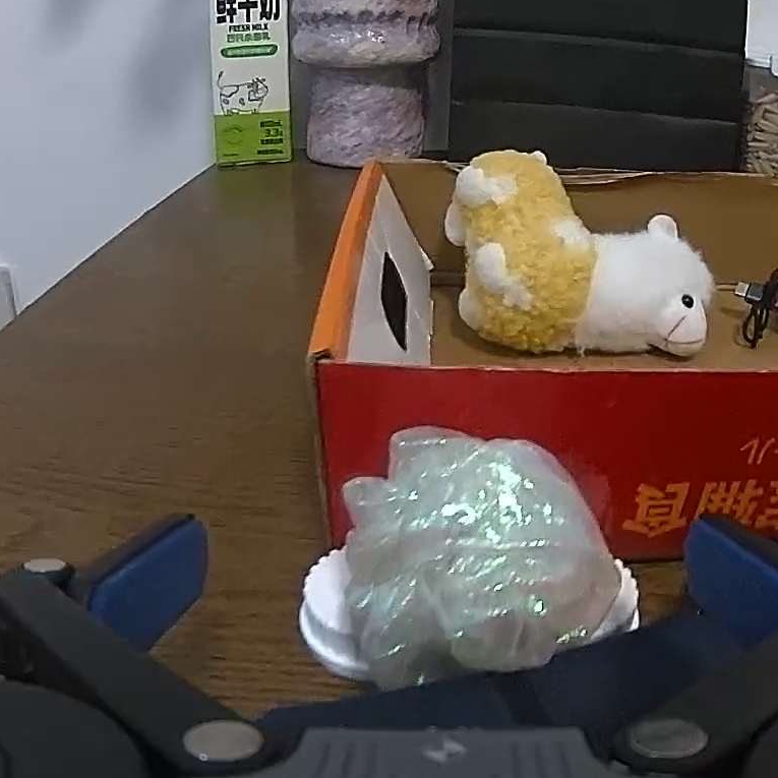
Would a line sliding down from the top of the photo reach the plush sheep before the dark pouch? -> yes
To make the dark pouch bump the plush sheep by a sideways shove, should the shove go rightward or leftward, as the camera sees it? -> rightward
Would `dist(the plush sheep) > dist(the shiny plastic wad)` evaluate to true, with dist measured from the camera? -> yes
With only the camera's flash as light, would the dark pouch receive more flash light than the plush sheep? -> yes
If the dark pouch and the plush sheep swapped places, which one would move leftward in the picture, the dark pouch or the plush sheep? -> the plush sheep
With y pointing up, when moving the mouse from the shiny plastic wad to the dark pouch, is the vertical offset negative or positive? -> negative
